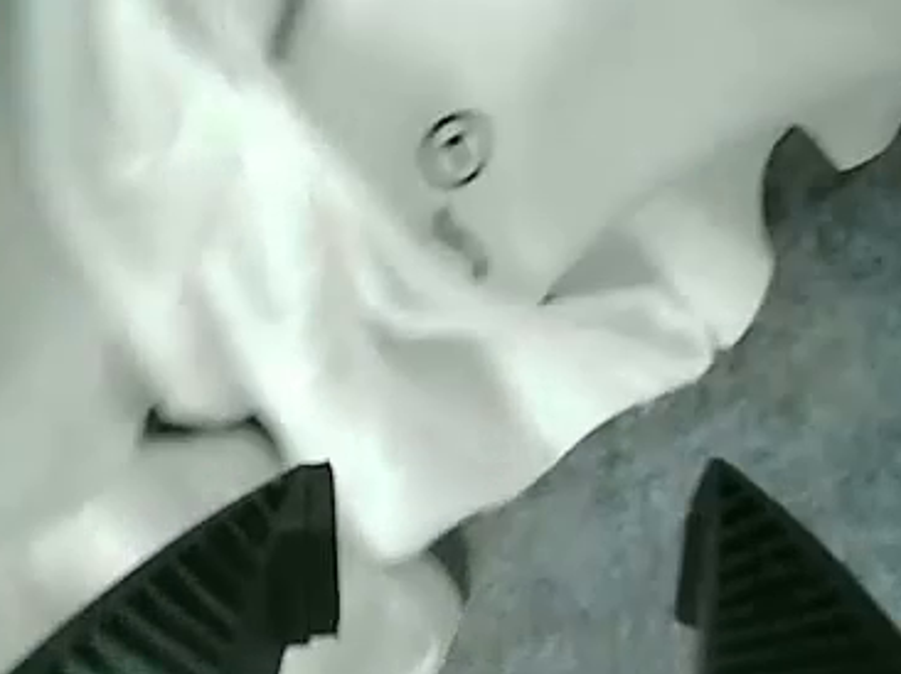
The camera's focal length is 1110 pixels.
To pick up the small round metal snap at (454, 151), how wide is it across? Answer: ~1.2cm.
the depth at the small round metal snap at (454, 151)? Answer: ~16.9cm.
